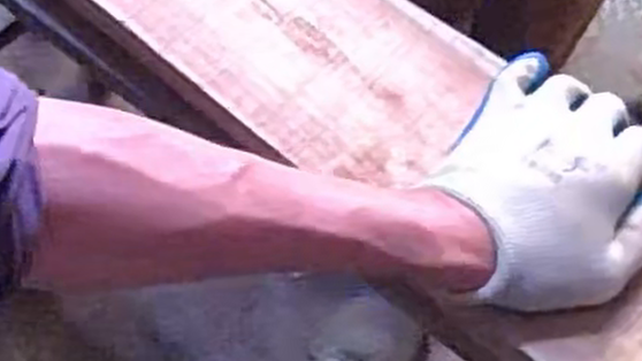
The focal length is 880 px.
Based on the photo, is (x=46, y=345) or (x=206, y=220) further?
(x=46, y=345)

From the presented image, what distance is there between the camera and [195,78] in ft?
1.757

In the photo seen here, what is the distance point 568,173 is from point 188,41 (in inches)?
9.53

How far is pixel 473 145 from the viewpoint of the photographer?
0.492m

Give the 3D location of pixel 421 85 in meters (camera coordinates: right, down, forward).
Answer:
(0.060, -0.058, 0.539)

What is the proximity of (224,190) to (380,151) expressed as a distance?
162mm

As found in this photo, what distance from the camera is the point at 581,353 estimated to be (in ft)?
1.496

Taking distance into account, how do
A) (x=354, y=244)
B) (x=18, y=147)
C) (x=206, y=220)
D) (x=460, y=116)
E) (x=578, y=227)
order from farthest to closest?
(x=460, y=116) > (x=578, y=227) > (x=354, y=244) > (x=206, y=220) > (x=18, y=147)

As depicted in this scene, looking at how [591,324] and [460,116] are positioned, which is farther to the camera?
[460,116]

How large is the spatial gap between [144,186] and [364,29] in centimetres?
25.6

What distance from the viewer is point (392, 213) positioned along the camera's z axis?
0.415 meters

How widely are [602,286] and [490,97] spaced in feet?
0.408

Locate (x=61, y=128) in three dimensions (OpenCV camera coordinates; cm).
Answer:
(-10.2, -2.0, 33.9)

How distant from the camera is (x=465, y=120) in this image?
52.2 cm

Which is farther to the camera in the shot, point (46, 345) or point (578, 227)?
point (46, 345)

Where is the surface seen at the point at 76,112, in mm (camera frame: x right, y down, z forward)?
(-100, -28, 353)

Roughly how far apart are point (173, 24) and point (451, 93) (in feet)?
0.595

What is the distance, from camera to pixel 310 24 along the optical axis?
565 mm

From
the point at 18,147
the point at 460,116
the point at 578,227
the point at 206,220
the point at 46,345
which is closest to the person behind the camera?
the point at 18,147

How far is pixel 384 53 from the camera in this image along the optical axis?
55.2 cm

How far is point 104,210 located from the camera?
1.120 feet

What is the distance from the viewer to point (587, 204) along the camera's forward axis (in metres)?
0.454

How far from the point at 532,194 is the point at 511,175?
1.5cm
